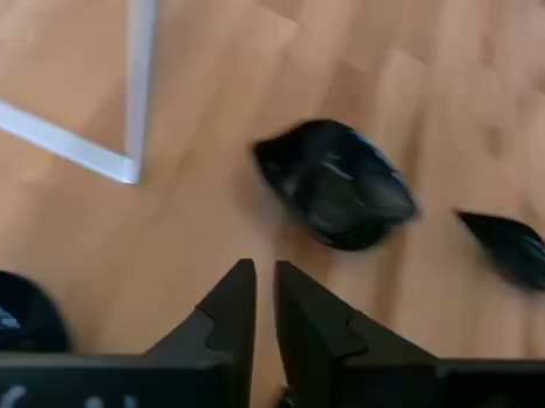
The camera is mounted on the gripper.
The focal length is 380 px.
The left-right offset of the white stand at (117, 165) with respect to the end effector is 0.08 metres to the left.
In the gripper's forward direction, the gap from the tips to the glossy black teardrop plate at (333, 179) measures 0.13 metres.
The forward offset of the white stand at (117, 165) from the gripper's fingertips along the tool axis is 0.13 metres.
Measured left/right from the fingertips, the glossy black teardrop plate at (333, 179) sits 0.05 metres to the right.
